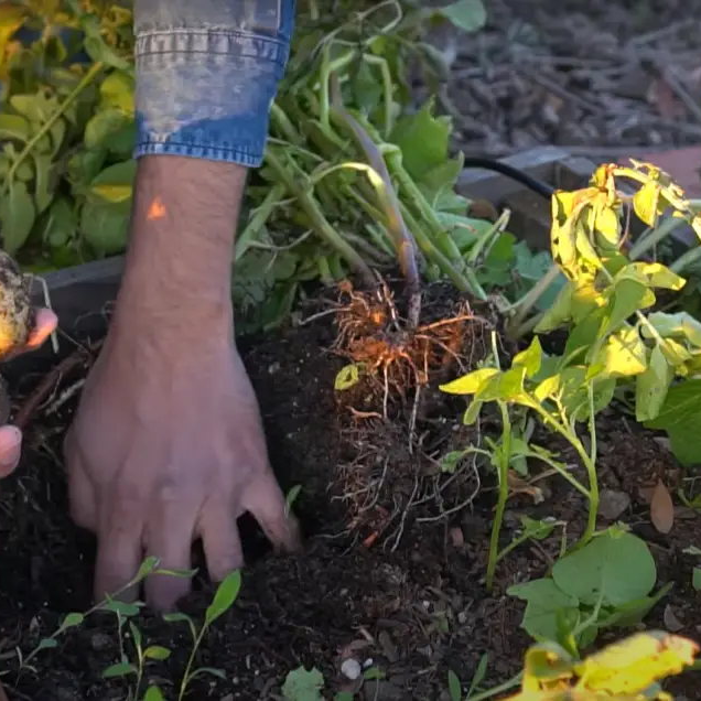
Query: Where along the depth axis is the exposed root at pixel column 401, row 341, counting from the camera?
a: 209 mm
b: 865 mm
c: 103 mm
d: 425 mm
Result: b
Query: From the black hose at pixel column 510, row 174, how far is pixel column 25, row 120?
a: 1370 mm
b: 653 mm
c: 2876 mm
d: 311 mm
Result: d
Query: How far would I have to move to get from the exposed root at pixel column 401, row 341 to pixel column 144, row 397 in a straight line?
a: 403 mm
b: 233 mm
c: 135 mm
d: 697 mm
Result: c
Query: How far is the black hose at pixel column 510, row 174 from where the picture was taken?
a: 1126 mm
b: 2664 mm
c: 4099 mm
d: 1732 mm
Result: a
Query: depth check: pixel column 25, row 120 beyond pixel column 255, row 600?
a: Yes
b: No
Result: a
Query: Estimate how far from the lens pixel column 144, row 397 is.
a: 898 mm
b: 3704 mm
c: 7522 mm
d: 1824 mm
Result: a
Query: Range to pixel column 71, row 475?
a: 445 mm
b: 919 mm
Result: b
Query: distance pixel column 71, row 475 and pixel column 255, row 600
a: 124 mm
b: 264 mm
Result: a
